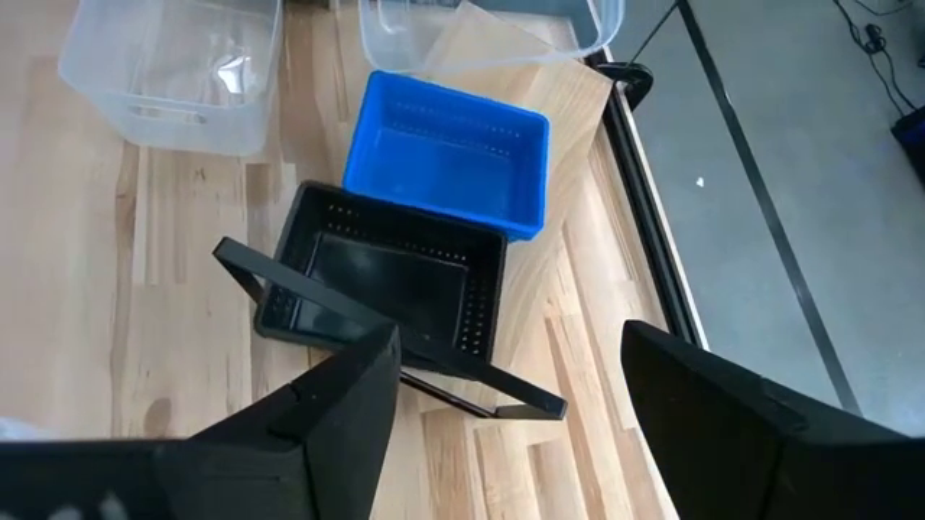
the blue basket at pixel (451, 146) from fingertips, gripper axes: left by 1 inch, up by 0 inches, forward by 14 inches
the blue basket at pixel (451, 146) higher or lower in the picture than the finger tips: higher
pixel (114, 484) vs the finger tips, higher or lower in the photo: lower
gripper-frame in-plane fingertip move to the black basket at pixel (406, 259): left by 3 inches, down by 3 inches
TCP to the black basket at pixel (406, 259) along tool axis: 11 inches
